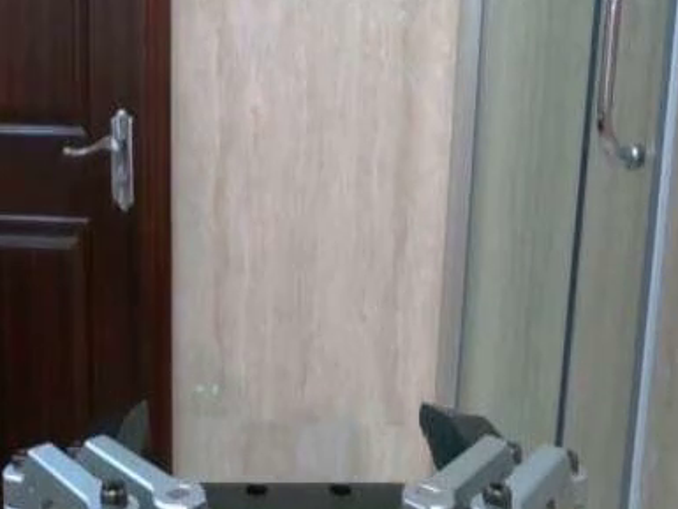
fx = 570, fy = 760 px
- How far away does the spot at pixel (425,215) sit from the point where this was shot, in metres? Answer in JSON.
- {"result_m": 1.081}
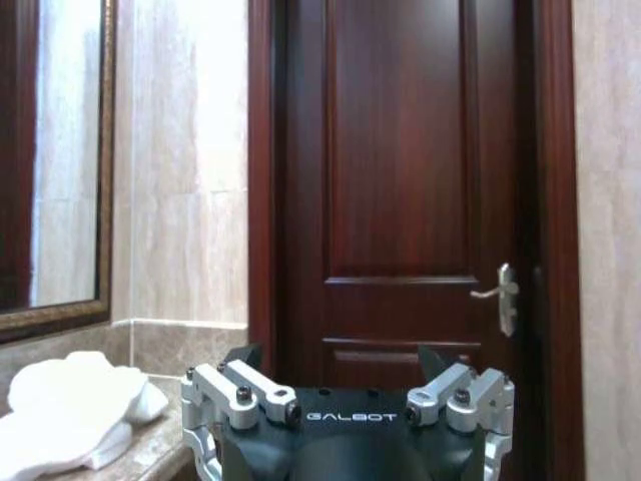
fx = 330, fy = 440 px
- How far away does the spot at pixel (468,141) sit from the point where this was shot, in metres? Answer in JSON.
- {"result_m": 0.924}
